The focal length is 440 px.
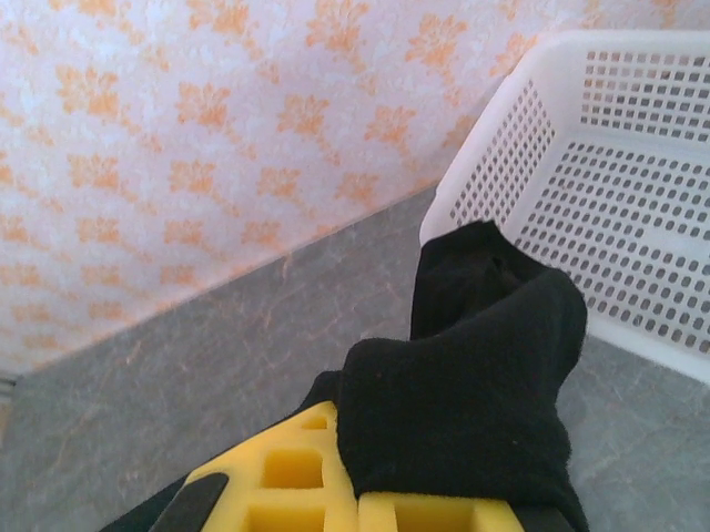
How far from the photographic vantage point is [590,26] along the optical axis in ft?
1.345

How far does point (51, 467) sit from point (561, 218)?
2.412 ft

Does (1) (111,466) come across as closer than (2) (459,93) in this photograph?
No

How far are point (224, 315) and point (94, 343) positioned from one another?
26.3 centimetres

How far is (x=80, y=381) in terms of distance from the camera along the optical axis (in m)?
0.654

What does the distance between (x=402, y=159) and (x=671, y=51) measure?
0.863 ft

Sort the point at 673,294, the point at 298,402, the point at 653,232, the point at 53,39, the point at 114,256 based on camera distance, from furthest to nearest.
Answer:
the point at 114,256 > the point at 298,402 > the point at 653,232 > the point at 673,294 > the point at 53,39

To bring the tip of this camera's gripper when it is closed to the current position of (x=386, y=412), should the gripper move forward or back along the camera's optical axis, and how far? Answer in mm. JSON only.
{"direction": "back", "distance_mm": 24}

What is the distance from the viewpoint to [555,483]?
61 mm

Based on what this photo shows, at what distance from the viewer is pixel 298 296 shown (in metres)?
0.541

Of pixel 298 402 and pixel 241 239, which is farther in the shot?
pixel 241 239

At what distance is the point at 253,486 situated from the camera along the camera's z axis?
0.062m

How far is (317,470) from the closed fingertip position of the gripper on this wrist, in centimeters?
2.4

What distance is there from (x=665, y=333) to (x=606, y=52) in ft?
0.837

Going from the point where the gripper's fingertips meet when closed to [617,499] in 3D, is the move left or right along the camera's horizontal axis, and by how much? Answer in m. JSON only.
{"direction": "right", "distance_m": 0.194}

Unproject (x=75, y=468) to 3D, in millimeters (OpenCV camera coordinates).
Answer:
(-384, 279, 581)

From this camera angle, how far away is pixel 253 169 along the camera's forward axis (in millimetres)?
476

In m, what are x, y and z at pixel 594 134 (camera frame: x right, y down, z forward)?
(0.246, -0.134, 0.452)

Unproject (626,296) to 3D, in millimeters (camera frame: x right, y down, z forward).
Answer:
(233, 30, 376)

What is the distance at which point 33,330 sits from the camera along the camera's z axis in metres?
0.653

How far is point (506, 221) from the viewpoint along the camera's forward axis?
44.3 centimetres

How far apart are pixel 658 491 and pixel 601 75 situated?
359 mm

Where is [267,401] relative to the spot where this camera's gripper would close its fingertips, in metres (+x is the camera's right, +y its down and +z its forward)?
(-0.105, 0.124, 0.400)

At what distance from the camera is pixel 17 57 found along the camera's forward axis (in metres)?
0.339

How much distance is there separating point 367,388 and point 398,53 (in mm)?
391

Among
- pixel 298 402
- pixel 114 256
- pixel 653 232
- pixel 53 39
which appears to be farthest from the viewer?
pixel 114 256

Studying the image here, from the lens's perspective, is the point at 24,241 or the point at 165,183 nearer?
the point at 165,183
